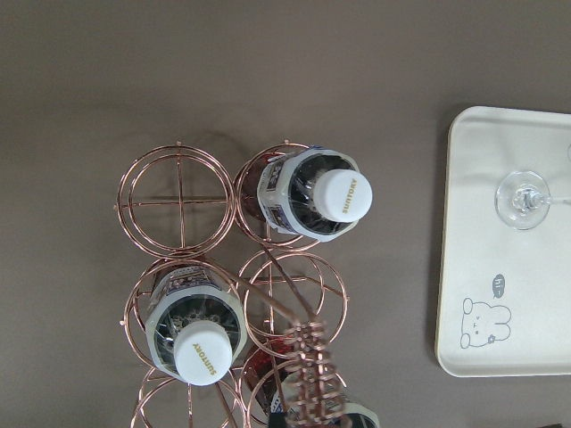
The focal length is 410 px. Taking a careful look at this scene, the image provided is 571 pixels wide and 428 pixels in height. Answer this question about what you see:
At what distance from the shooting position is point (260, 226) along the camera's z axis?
44.0cm

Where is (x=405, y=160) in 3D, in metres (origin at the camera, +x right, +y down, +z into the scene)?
(0.133, -0.062, 0.462)

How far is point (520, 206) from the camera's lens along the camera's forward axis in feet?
1.582

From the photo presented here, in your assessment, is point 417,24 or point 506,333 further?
point 506,333

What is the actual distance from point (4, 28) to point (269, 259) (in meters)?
0.344

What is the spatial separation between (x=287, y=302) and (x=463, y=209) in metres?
0.226

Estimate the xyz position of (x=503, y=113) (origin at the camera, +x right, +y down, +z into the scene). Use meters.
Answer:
(0.247, -0.117, 0.470)

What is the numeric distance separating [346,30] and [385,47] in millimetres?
47

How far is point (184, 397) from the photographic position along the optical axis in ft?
1.442

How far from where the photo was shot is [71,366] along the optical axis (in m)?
0.420

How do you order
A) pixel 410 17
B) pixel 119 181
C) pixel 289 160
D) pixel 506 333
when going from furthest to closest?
pixel 506 333, pixel 410 17, pixel 119 181, pixel 289 160

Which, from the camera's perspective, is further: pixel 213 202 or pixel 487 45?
pixel 487 45

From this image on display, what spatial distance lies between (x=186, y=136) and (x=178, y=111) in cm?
2.7

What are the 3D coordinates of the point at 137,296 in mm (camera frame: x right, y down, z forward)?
(-151, 82, 424)

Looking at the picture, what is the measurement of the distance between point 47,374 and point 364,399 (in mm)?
337

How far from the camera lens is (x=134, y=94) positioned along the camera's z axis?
41.7 cm

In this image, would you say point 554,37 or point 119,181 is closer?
point 119,181

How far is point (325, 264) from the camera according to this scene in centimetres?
45.3

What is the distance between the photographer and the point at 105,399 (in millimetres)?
427

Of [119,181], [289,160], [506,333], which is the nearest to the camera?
[289,160]

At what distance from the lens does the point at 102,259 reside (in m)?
0.420

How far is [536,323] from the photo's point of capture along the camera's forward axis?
49.5cm

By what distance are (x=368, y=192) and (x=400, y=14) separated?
300 millimetres
